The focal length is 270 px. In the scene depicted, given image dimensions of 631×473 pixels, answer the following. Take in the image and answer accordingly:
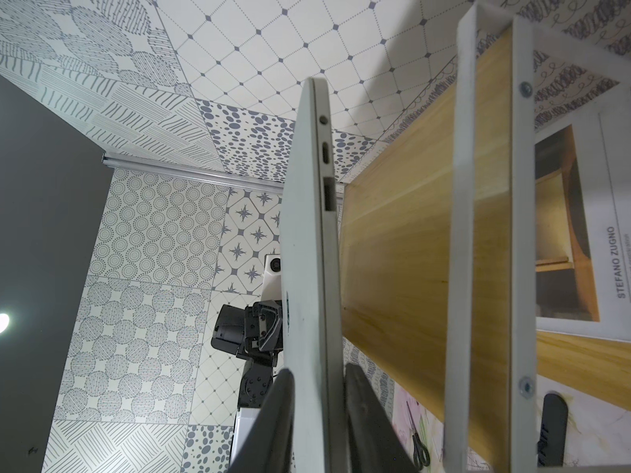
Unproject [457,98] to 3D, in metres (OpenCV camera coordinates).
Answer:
(0.068, -0.062, 0.125)

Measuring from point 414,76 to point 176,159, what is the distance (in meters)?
0.683

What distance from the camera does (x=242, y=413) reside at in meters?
0.485

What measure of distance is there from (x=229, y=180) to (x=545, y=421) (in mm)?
866

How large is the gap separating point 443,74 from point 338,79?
0.437 feet

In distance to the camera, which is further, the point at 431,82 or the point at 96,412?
the point at 96,412

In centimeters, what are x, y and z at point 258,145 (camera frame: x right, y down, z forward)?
(-13.1, -19.5, 60.3)

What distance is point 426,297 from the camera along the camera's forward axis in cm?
17.6

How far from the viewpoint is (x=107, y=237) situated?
77.0 cm

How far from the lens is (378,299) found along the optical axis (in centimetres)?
24.8

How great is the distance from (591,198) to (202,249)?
0.836 meters

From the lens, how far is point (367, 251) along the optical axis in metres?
0.288

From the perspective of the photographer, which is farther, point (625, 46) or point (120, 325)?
point (120, 325)

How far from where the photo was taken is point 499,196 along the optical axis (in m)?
0.128

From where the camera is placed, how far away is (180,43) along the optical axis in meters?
0.336

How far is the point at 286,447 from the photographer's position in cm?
7.2

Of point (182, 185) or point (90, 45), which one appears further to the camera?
point (182, 185)

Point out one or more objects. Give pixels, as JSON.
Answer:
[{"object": "laptop", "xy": [310, 267]}]
